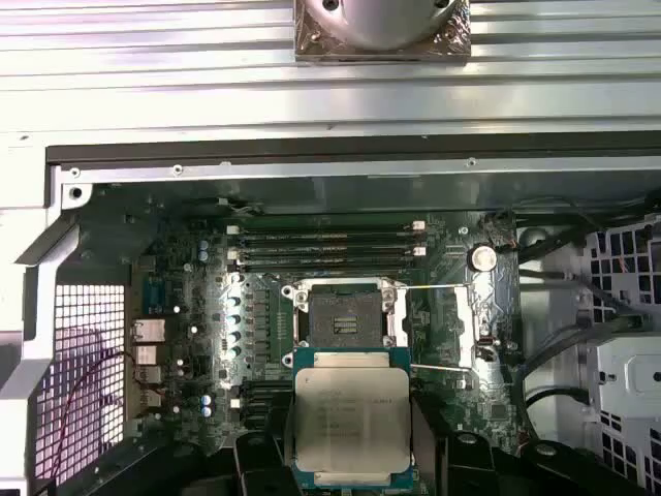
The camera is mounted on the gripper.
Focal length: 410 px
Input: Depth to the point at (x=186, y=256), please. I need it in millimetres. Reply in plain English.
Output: The point at (x=186, y=256) sits about 340 mm away.
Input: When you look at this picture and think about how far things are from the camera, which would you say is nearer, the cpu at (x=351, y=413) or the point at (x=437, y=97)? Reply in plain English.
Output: Looks like the cpu at (x=351, y=413).
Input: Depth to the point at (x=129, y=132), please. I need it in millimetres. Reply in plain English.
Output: Close to 372 mm.
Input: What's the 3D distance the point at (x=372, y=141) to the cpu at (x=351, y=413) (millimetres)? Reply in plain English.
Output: I'd say 120 mm.
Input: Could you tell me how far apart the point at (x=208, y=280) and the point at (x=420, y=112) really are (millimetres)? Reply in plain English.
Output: Somewhere around 239 mm.
